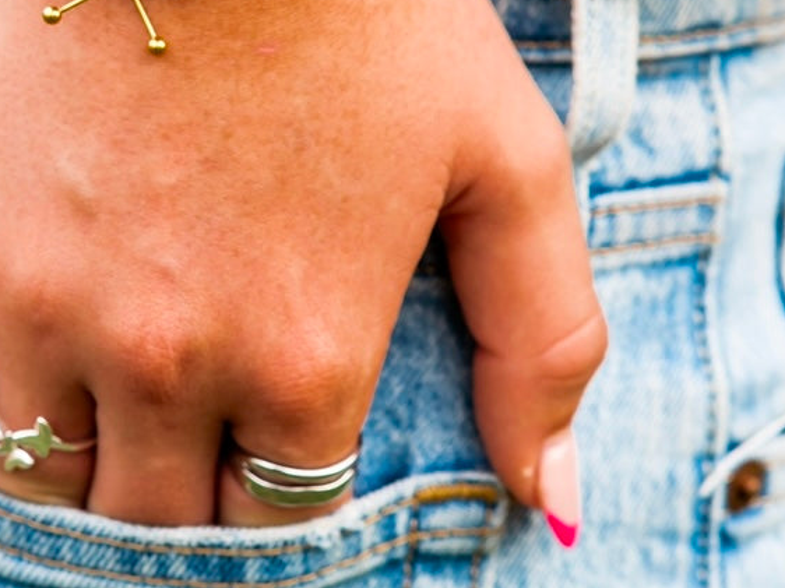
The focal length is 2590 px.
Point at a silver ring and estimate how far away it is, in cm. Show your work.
Position in the image: (292, 479)
Opposite edges: (232, 471), (354, 482)
Apparent size = √((354 − 232)² + (482 − 471)²) = 122 px
True size ≈ 1.9 cm
Depth = focal length × true size ÷ apparent size = 2590 × 1.9 ÷ 122 = 40.3 cm
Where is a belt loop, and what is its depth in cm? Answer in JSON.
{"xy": [601, 71], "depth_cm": 41.9}
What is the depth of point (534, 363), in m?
0.409
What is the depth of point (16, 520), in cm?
40.7
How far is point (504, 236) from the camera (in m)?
0.406
